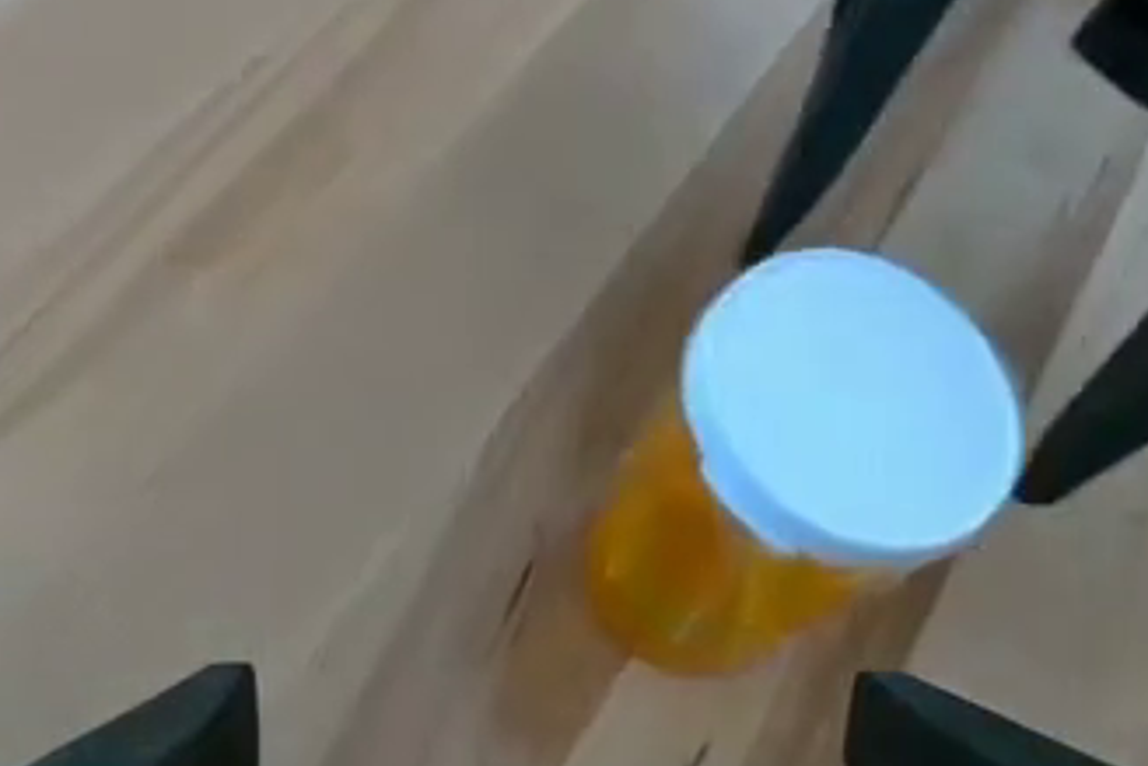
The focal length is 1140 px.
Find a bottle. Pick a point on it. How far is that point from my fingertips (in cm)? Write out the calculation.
Where the fingertips would meet: pixel (578, 726), depth ≈ 11.0 cm
Bottle: pixel (820, 466), depth ≈ 13.9 cm
Forward = object depth - fingertip depth = 13.9 - 11.0 = 2.9 cm
Right of the fingertips ≈ 3.2 cm
Down from the fingertips ≈ -2.7 cm
Straight-line distance = √(forward² + right² + down²) = √(2.9² + 3.2² + (-2.7)²) = 5.1 cm
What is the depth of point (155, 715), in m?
0.091
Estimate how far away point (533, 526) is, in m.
0.208
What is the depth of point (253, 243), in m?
0.220
